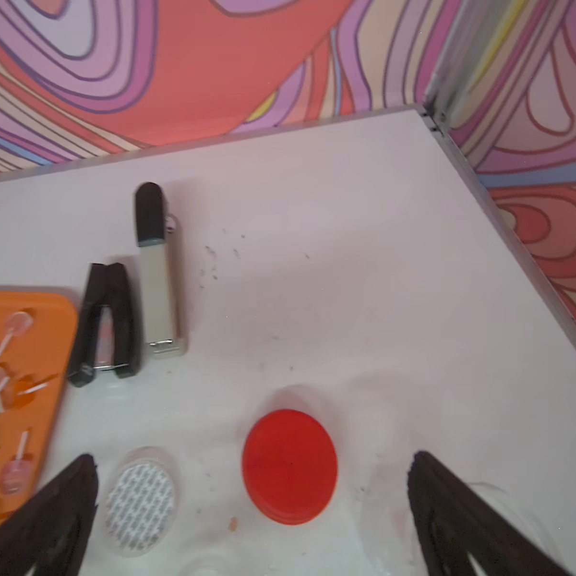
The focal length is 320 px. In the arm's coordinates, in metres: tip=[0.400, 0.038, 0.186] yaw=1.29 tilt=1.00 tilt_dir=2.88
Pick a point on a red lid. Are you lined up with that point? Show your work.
Red lid: pixel (289, 465)
Spot straight below the gripper: (261, 483)
Gap right in the picture ≈ 0.019 m
Gap up in the picture ≈ 0.011 m
Picture right, in the arm's axes = (cos(yaw), sin(yaw)) = (cos(1.29), sin(1.29)) = (0.277, 0.961)
Picture up, in the arm's axes = (-sin(yaw), cos(yaw)) = (-0.961, 0.277)
Move = gap right * picture right + gap up * picture up = 0.019 * (0.277, 0.961) + 0.011 * (-0.961, 0.277) = (-0.005, 0.021) m
Goal = tip + move = (0.400, 0.038) + (-0.005, 0.021) = (0.395, 0.059) m
Distance to move = sqrt((-0.005)^2 + 0.021^2) = 0.022 m
Lined up (within 0.02 m)? 0.022 >= 0.02, so no
